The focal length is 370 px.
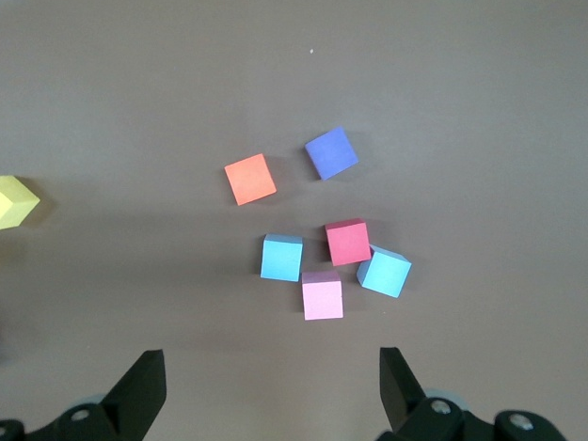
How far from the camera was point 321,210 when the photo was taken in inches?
24.01

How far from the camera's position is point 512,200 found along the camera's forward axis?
59.5cm

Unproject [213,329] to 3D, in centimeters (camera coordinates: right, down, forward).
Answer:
(-14.3, 19.3, 64.3)

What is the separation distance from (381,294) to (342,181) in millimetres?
208

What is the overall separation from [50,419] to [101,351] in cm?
17.4

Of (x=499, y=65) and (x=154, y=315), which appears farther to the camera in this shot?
(x=154, y=315)

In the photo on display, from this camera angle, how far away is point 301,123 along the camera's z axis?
588mm

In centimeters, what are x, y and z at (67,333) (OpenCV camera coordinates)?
(-40.5, 20.2, 64.6)

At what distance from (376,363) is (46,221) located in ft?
2.047

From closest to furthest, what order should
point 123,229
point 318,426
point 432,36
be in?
point 432,36 → point 123,229 → point 318,426

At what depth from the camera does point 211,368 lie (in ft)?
2.146

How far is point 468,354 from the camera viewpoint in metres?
0.636

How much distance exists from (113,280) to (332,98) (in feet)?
1.588

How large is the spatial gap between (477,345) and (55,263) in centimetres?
75.0

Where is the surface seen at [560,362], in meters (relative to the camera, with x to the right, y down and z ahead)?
(0.471, 0.252, 0.633)

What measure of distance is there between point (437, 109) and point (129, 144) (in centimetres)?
50.3

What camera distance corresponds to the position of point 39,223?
61.9cm

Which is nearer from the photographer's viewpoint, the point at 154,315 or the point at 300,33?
the point at 300,33

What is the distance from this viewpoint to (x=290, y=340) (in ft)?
2.109

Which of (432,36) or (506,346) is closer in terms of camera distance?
(432,36)

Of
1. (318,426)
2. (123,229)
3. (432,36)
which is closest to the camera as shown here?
(432,36)

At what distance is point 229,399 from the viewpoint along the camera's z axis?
2.170 ft

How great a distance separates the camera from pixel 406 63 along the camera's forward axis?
22.38 inches
